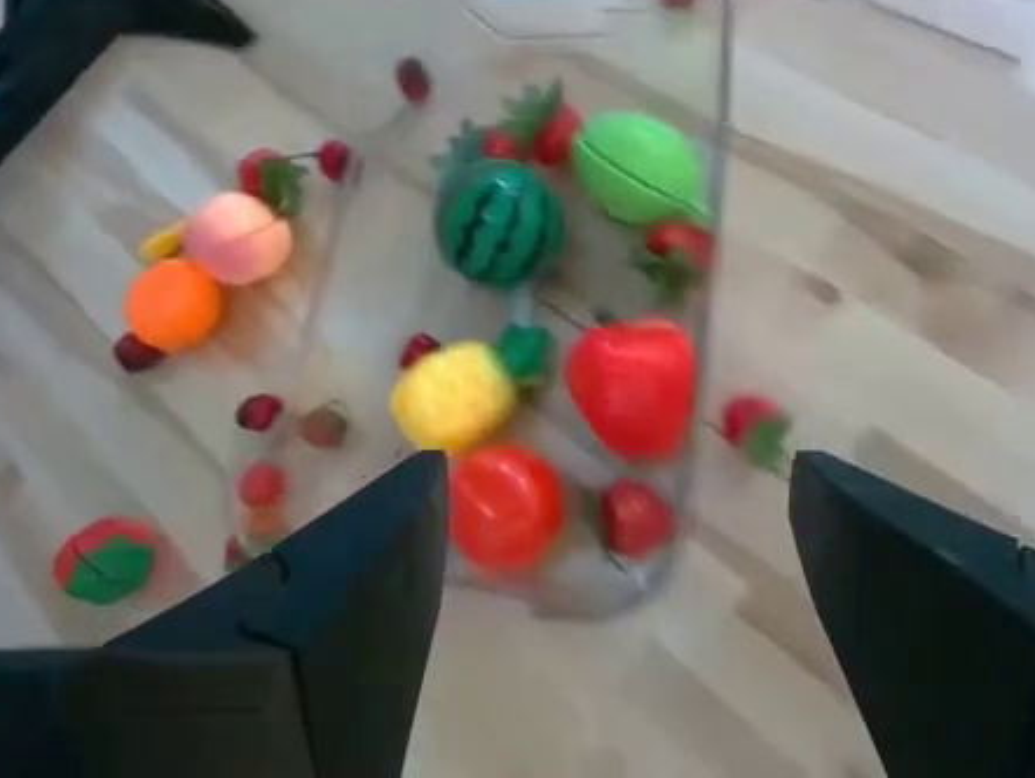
If a robot asked for the item further left, in the camera's view, chose wrongly, which did it take, the green fruit seen at [635, 160] or the red cherry seen at [333, 155]? Format: JSON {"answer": "the green fruit"}
Looking at a see-through print of this image from behind, is the red cherry seen at [333, 155] to the left or right of the green fruit seen at [635, 160]? Format: JSON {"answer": "right"}
